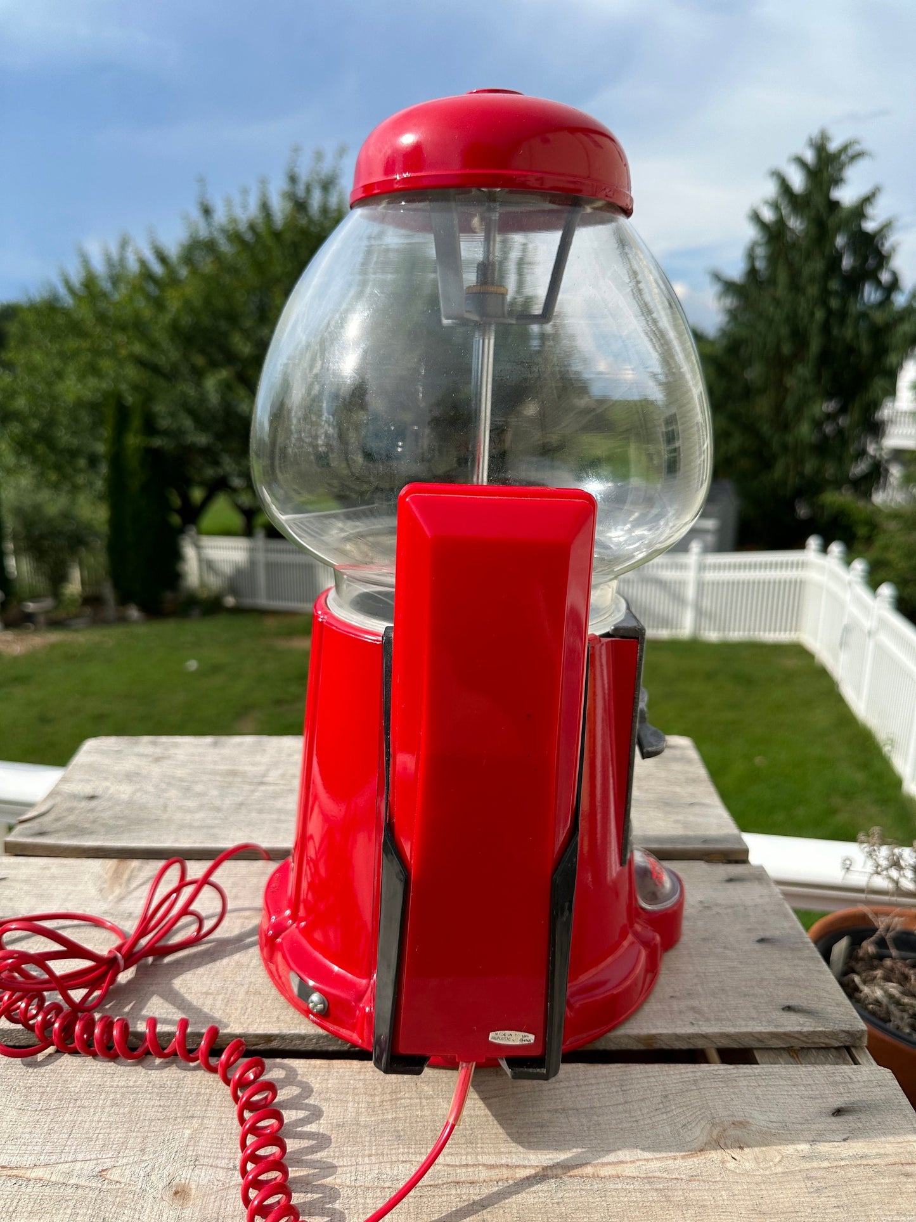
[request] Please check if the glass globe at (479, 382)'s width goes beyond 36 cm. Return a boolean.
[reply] False
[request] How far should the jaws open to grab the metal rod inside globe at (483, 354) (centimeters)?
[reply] 0.7 cm
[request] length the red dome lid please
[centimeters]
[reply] 9.2 cm
